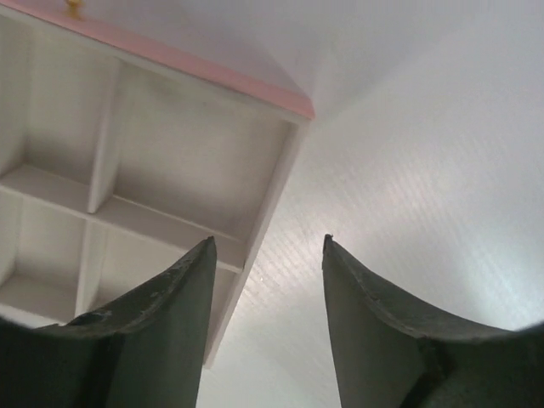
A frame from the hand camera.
The scene depth at the tray at 165,161 is 19.8 centimeters.
The distance between the camera and pixel 161,43 comes out to 17.2 centimeters.
The distance from the camera to pixel 93,287 is 23.3 centimeters.
Between pixel 269,90 and pixel 24,253, the object deeper in the scene is pixel 24,253.
